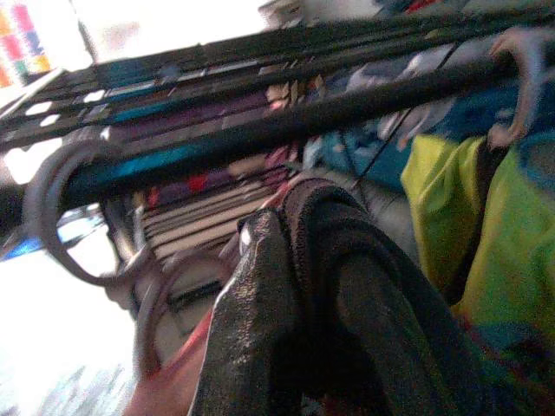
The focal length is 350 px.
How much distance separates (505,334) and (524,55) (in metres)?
0.173

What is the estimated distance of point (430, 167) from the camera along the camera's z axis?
0.297 m

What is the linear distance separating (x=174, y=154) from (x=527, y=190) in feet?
0.674

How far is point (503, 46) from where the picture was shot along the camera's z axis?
0.204 metres

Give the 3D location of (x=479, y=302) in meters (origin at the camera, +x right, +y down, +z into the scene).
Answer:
(0.141, 0.067, 0.249)

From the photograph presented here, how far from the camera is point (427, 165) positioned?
304 millimetres

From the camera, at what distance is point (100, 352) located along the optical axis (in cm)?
116.3

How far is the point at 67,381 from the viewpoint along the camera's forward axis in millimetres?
1073

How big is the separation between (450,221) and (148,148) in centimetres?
24.1

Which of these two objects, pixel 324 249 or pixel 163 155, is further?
pixel 163 155

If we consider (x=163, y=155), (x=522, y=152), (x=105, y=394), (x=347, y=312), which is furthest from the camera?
(x=105, y=394)

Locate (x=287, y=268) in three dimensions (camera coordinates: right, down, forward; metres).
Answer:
(0.001, 0.011, 0.066)

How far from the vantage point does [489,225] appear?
0.238 metres

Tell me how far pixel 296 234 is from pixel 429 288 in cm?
3.4

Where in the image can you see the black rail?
(286, 117)

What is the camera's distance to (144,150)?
151mm

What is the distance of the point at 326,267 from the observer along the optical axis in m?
0.065
